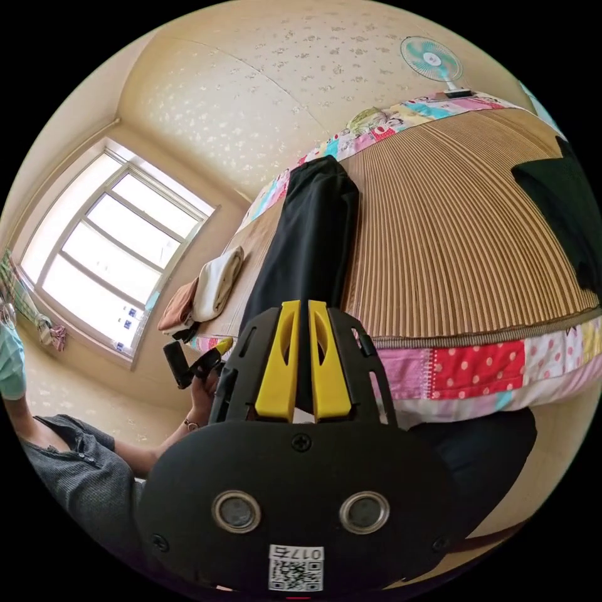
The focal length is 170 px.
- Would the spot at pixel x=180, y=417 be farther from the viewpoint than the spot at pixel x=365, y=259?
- Yes.
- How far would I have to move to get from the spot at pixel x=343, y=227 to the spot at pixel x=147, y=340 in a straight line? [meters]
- Approximately 1.673 m.
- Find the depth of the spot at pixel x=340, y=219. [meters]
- Approximately 0.342 m.
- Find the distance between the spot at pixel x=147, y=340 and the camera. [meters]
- Approximately 1.141 m.
